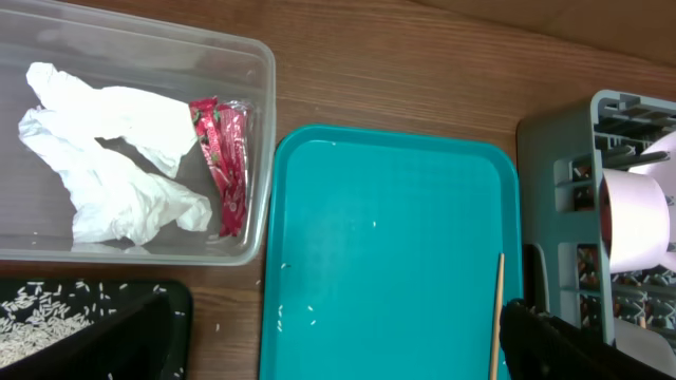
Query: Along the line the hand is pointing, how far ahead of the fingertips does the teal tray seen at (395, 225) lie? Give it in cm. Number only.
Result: 26.7
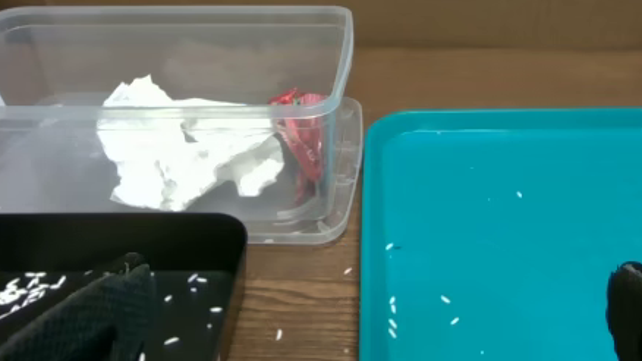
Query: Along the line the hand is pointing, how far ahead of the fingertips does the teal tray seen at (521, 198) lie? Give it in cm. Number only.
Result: 22.4
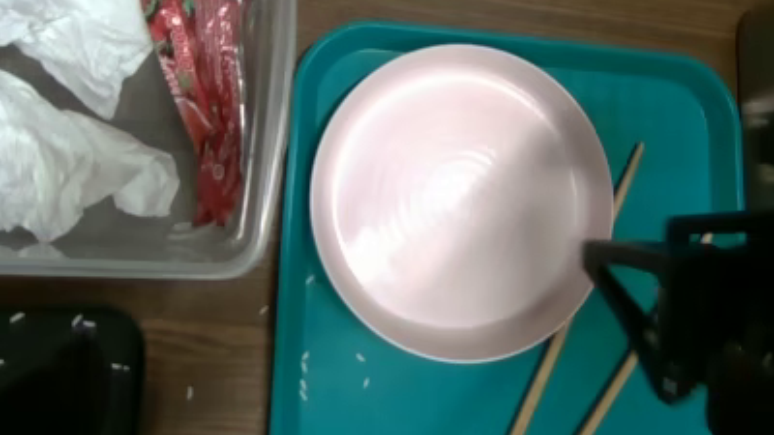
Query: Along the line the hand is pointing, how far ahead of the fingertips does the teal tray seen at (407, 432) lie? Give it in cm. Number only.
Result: 17.9
